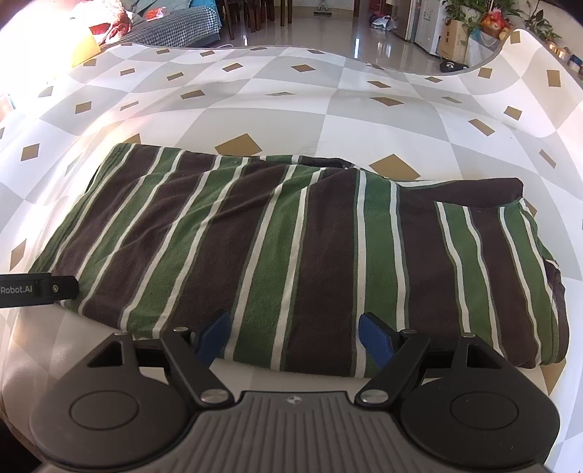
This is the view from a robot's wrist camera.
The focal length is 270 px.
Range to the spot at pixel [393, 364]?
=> 7.0cm
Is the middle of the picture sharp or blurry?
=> It looks fairly sharp.
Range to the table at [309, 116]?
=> 32.1cm
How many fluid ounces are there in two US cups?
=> Two US cups make 16 US fluid ounces.
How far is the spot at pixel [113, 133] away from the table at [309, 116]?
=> 31.6cm
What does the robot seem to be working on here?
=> It seems to be folding or spreading out a piece of striped cloth.
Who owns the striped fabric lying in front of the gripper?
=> Can't tell from the photo.
